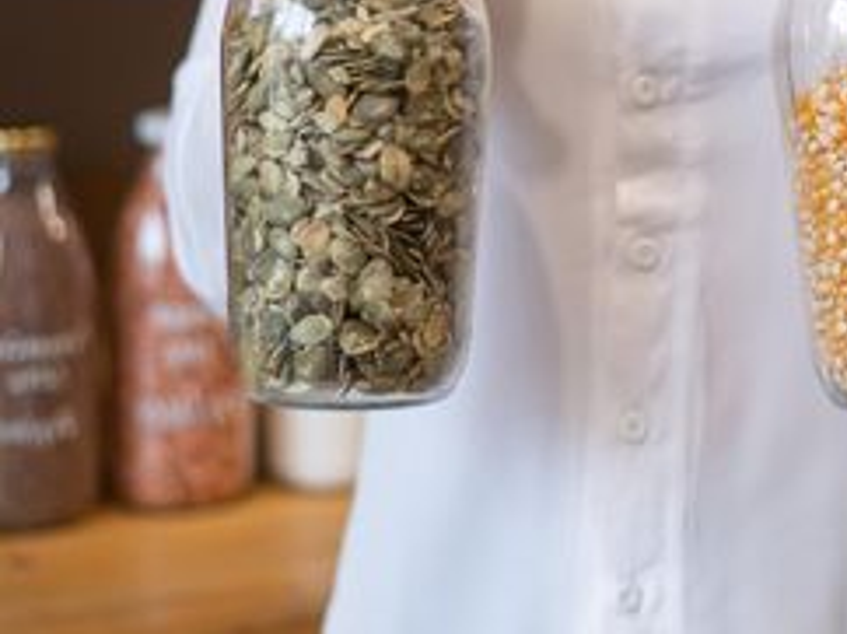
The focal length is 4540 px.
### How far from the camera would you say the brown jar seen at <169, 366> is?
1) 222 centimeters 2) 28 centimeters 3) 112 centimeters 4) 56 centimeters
1) 222 centimeters

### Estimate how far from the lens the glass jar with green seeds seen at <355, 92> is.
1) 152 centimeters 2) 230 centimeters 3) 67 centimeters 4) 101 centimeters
1) 152 centimeters

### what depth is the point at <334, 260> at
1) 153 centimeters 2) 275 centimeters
1) 153 centimeters

